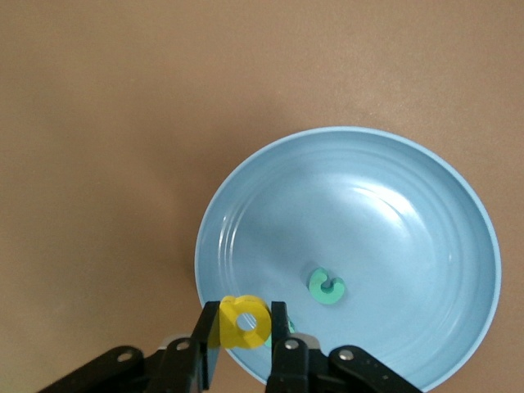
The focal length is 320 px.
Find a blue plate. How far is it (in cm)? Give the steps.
Position in the image: (357, 202)
Edge pixels: (220, 187), (497, 299)
Apparent size = sqrt((497 - 220)^2 + (299 - 187)^2) = 299 px
Physical size: about 18.7 cm
Depth = focal length * physical size / apparent size = 320 * 18.7 / 299 = 20.0 cm
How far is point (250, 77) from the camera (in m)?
0.22
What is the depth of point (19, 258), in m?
0.29
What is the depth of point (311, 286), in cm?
22.8
